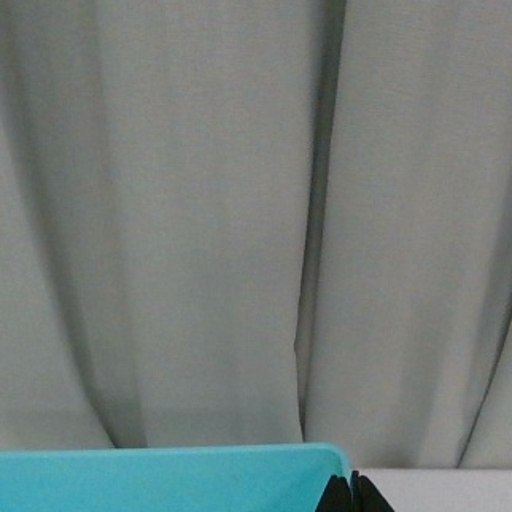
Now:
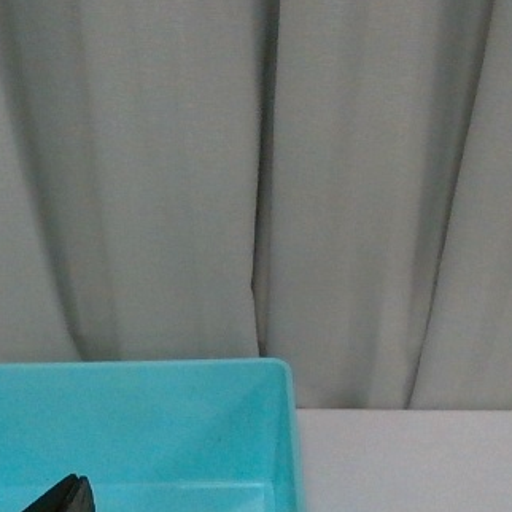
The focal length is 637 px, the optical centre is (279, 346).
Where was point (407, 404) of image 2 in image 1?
[460, 463]
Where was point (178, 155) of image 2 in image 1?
[218, 205]
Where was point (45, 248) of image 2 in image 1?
[57, 305]
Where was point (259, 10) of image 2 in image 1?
[321, 35]
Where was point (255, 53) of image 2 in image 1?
[314, 87]
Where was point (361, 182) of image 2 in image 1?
[431, 234]
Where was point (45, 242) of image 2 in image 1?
[57, 298]
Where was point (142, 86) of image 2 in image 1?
[176, 127]
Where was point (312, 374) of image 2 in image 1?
[357, 433]
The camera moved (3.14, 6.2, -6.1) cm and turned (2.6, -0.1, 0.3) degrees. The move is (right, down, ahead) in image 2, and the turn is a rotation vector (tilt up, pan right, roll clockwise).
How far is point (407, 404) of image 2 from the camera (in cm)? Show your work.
Same point in image 1: (460, 463)
Lens distortion: small
With the camera's turn undone = (460, 463) rotated by (-2.6, 0.1, -0.3) degrees = (464, 492)
Shift in y = 492 - 404 = 88 px
Pixels from centre = 492 - 346 = 146 px
Depth = (focal length · move down - pixels from centre · move ahead) / shift = (637 · 6.2 - 146 · (-6.1)) / 88 = (3949.4 - (-890.6)) / 88 = 4840 / 88 = 55.0 cm
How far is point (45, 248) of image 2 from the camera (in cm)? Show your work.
Same point in image 1: (57, 305)
Lens distortion: small
With the camera's turn undone = (57, 305) rotated by (-2.6, 0.1, -0.3) degrees = (59, 335)
Shift in y = 335 - 248 = 87 px
Pixels from centre = 335 - 346 = -11 px
Depth = (focal length · move down - pixels from centre · move ahead) / shift = (637 · 6.2 - (-11) · (-6.1)) / 87 = (3949.4 - 67.1) / 87 = 3882.3 / 87 = 44.6 cm
